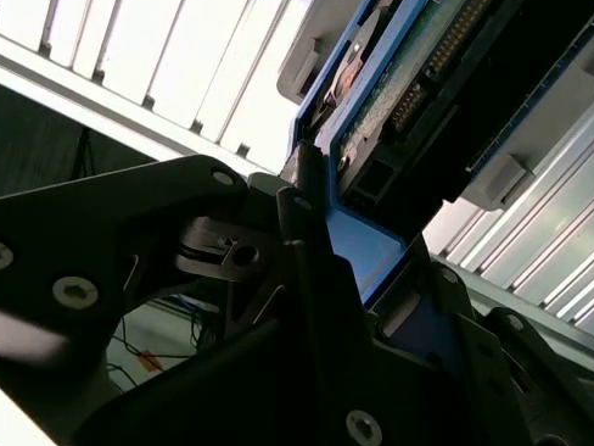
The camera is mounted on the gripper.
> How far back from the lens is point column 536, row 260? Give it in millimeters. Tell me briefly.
The depth of point column 536, row 260 is 423 mm.
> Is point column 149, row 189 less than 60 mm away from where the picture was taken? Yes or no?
no
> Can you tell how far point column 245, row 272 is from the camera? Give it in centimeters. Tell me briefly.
The distance from the camera to point column 245, row 272 is 11.4 cm.
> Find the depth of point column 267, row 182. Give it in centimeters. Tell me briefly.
Point column 267, row 182 appears at a camera distance of 12.4 cm.
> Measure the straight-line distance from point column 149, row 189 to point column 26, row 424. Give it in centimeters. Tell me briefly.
As the crow flies, point column 149, row 189 to point column 26, row 424 is 4.7 cm.
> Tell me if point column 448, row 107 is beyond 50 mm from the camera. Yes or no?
yes
